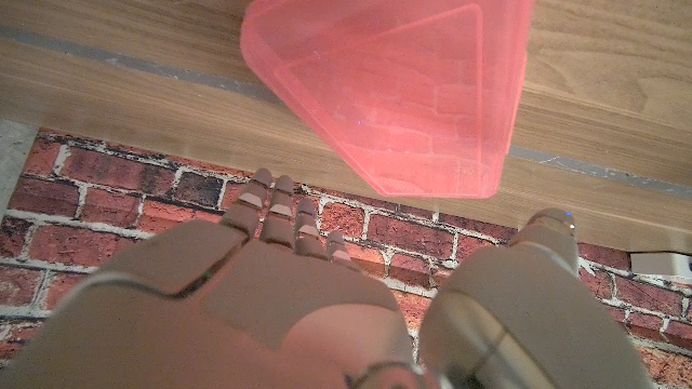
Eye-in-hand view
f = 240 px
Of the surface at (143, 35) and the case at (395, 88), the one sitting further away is the surface at (143, 35).
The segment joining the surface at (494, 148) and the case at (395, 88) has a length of 7.6cm.
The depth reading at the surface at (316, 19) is 9.2cm.
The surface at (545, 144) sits 22.7cm from the camera.
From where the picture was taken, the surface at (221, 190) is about 46.3cm away.
